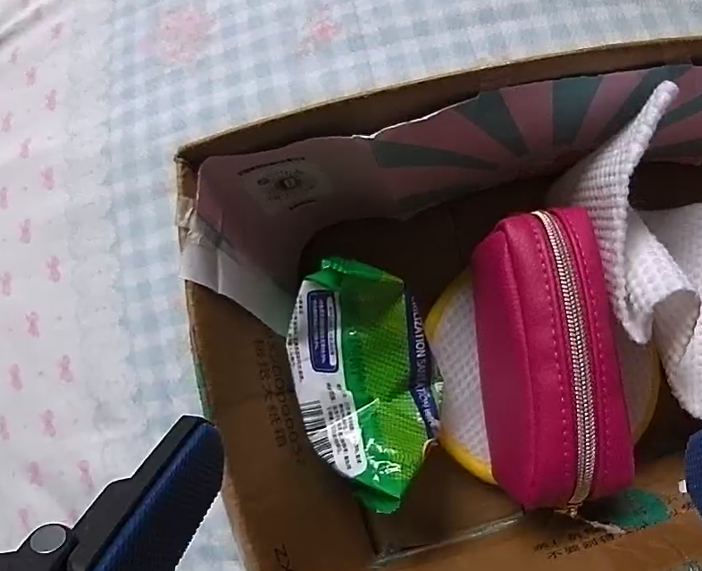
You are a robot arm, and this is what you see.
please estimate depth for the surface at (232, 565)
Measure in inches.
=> It's about 9.9 in away.
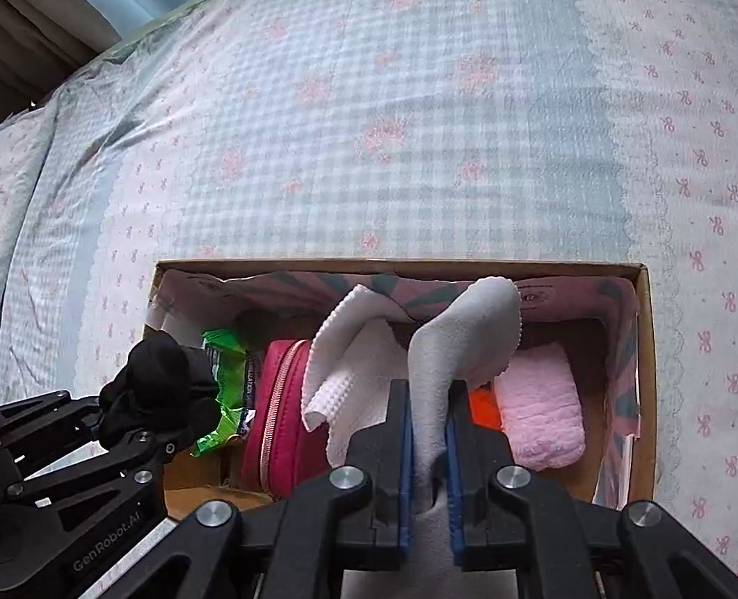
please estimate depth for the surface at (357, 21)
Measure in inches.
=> It's about 16.3 in away.
